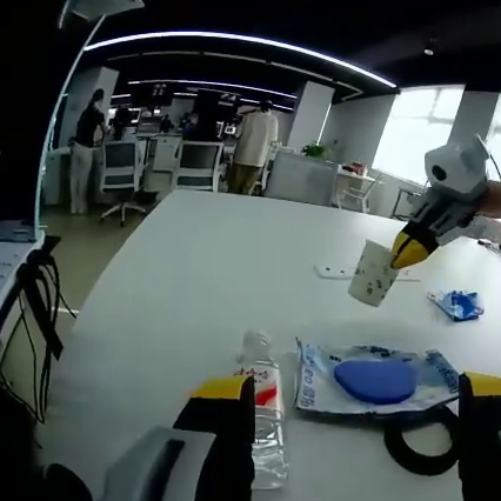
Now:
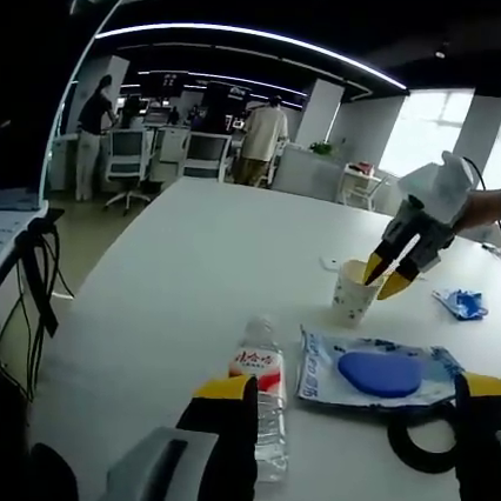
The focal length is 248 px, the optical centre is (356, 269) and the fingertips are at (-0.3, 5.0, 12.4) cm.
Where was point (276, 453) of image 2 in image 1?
[277, 462]
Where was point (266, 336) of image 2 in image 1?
[262, 351]
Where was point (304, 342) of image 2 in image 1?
[300, 354]
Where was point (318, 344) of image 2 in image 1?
[314, 354]
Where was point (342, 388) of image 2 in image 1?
[339, 397]
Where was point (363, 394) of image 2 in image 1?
[360, 402]
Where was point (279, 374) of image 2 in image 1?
[276, 388]
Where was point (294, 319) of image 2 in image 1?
[290, 331]
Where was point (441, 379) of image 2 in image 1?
[435, 383]
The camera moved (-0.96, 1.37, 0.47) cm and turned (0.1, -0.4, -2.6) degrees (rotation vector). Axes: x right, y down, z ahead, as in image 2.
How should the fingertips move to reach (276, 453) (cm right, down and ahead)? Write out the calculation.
In image 1: (277, 462)
Lens distortion: too large to triangulate
Depth by eye: about 14.2 cm
Right of the camera: about -6.0 cm
Down from the camera: about 13.9 cm
From the fingertips = (right, down, depth) - fingertips = (-6.0, 13.9, 14.2) - (-0.3, 5.0, 12.4) = (-5.7, 8.9, 1.8) cm
Would closing now pinch that exact spot? no
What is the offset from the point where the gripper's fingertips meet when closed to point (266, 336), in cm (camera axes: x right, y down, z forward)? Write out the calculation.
In image 1: (262, 351)
Lens distortion: too large to triangulate
Depth by eye: about 23.2 cm
Right of the camera: about -9.1 cm
Down from the camera: about 6.8 cm
From the fingertips = (right, down, depth) - fingertips = (-9.1, 6.8, 23.2) - (-0.3, 5.0, 12.4) = (-8.8, 1.8, 10.8) cm
Would closing now pinch that exact spot? no
